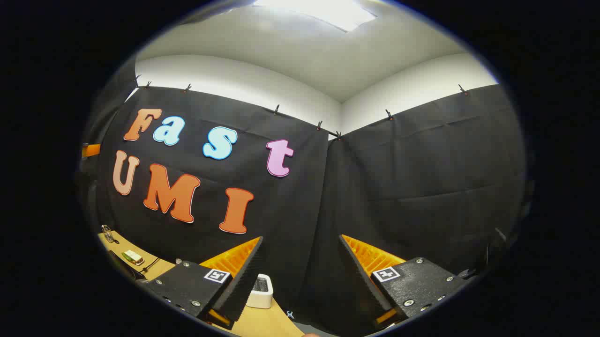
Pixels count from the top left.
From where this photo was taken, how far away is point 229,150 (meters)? 0.911 m
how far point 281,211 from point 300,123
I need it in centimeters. 86.8 cm
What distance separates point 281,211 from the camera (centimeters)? 94.0 cm
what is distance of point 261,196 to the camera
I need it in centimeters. 91.5 cm
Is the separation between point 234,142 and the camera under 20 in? nope
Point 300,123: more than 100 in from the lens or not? nope
